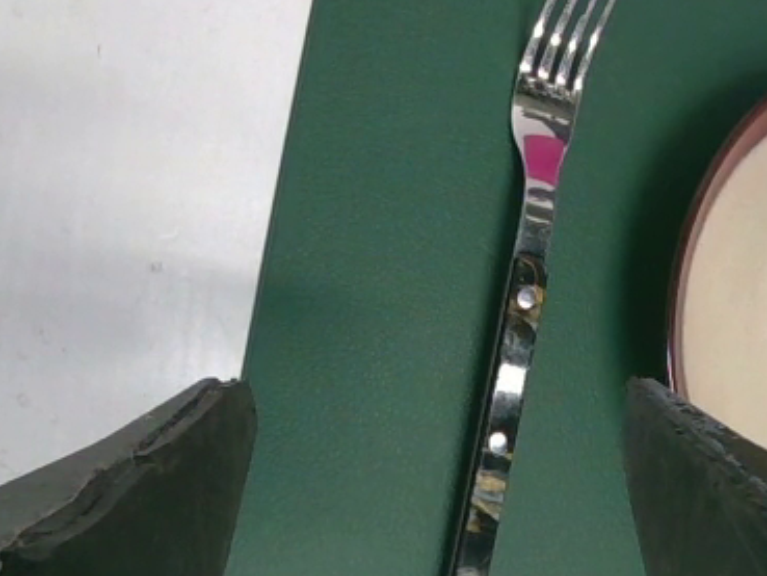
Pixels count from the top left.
- Measured only along the gripper's pointing direction, how far away from the fingertips is the fork at x=547, y=90? Tell me briefly.
- 14.1 cm ahead.
- How far do the fingertips need to slide left or right to match up with the fork at x=547, y=90? Tell me briefly.
- Should be 3.6 cm to the right.
